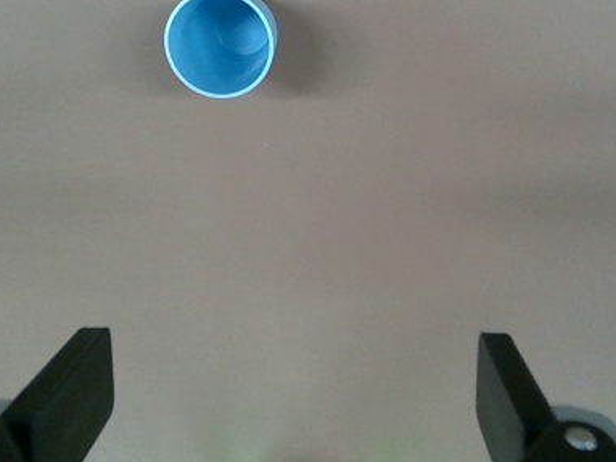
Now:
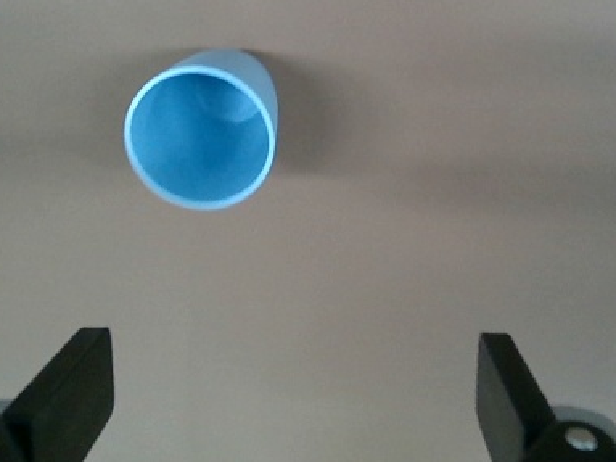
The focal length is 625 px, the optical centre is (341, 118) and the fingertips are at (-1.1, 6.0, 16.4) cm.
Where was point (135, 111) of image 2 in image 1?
[172, 24]
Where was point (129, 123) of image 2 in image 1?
[167, 30]
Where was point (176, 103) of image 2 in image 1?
[200, 30]
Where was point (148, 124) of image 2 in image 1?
[181, 37]
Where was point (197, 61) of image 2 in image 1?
out of view
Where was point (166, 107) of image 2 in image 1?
[193, 29]
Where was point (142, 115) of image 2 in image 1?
[177, 28]
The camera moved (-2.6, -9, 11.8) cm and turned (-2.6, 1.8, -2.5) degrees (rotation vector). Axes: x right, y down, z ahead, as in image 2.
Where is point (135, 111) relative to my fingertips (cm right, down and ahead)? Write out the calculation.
In image 1: (172, 24)
Lens distortion: small
With the camera's turn undone = (172, 24) rotated by (2.6, -1.8, 2.5) degrees = (154, -14)
Shift in y = -14 - 111 = -125 px
Pixels from centre = -14 - 118 = -132 px
Depth = (focal length · move down - pixels from centre · move ahead) / shift = (625 · (-9) - (-132) · 11.8) / (-125) = (-5625 - (-1557.6)) / (-125) = -4067.4 / (-125) = 32.5 cm
Right of the camera = (x - centre x) · depth / focal length = (135 - 341) · 32.5 / 625 = -10.7 cm
Down from the camera = (y - centre y) · depth / focal length = (111 - 118) · 32.5 / 625 = -0.4 cm
Offset = (right, down, depth) - fingertips = (-10.7, -0.4, 32.5) - (-1.1, 6.0, 16.4) = (-9.6, -6.4, 16.1) cm
Would closing now pinch that exact spot? no
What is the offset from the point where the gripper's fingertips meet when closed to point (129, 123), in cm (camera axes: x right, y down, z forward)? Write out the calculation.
In image 1: (167, 30)
Lens distortion: small
With the camera's turn undone = (167, 30) rotated by (2.6, -1.8, 2.5) degrees = (149, -8)
Shift in y = -8 - 123 = -131 px
Pixels from centre = -8 - 118 = -126 px
Depth = (focal length · move down - pixels from centre · move ahead) / shift = (625 · (-9) - (-126) · 11.8) / (-131) = (-5625 - (-1486.8)) / (-131) = -4138.2 / (-131) = 31.6 cm
Right of the camera = (x - centre x) · depth / focal length = (129 - 341) · 31.6 / 625 = -10.7 cm
Down from the camera = (y - centre y) · depth / focal length = (123 - 118) · 31.6 / 625 = 0.3 cm
Offset = (right, down, depth) - fingertips = (-10.7, 0.3, 31.6) - (-1.1, 6.0, 16.4) = (-9.6, -5.7, 15.2) cm
Would closing now pinch that exact spot? no
